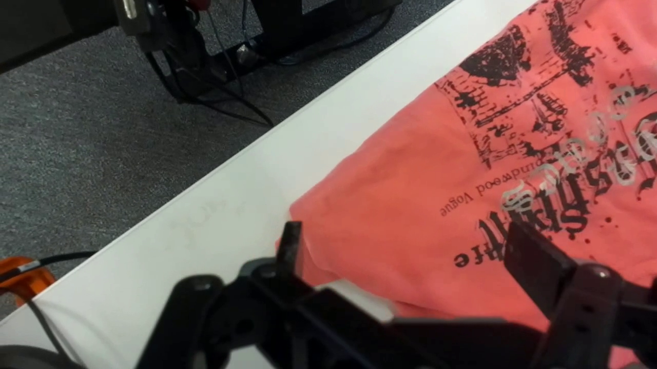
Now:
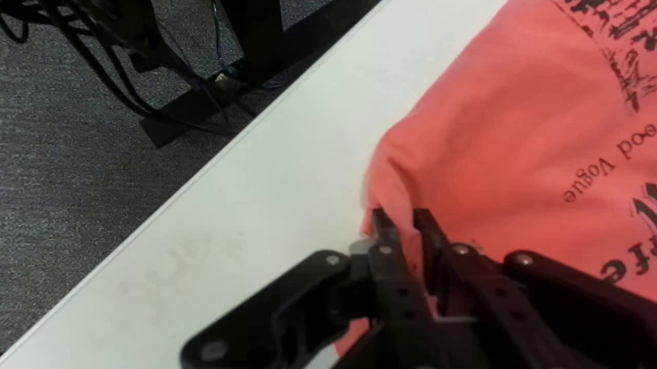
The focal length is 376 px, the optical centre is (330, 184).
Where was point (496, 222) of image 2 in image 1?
[393, 220]
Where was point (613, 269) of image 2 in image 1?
[461, 259]
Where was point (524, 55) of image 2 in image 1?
[424, 127]
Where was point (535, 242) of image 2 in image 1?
[416, 237]
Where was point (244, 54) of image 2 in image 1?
[265, 36]
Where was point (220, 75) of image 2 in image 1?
[242, 46]
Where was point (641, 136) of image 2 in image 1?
[491, 184]
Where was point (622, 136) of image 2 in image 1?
[479, 182]
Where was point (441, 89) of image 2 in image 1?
[373, 138]
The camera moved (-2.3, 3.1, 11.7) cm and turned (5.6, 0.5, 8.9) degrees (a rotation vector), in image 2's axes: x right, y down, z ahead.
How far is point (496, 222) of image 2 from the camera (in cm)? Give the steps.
Same point in image 1: (393, 220)
Lens distortion: small
Without the rotation = (393, 220) rotated by (-5.6, -0.5, -8.9) degrees = (398, 247)
Disparity in x = 398 - 496 = -98 px
Pixels from centre = 398 - 330 = 68 px
Depth = (focal length · move right - pixels from centre · move ahead) / disparity = (376 · (-2.3) - 68 · 11.7) / (-98) = (-864.8 - 795.6) / (-98) = -1660.4 / (-98) = 16.9 cm
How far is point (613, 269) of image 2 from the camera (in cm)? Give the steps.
Same point in image 1: (461, 259)
Lens distortion: small
Without the rotation = (461, 259) rotated by (-5.6, -0.5, -8.9) degrees = (473, 276)
Disparity in x = 473 - 613 = -140 px
Pixels from centre = 473 - 330 = 143 px
Depth = (focal length · move right - pixels from centre · move ahead) / disparity = (376 · (-2.3) - 143 · 11.7) / (-140) = (-864.8 - 1673.1) / (-140) = -2537.9 / (-140) = 18.1 cm
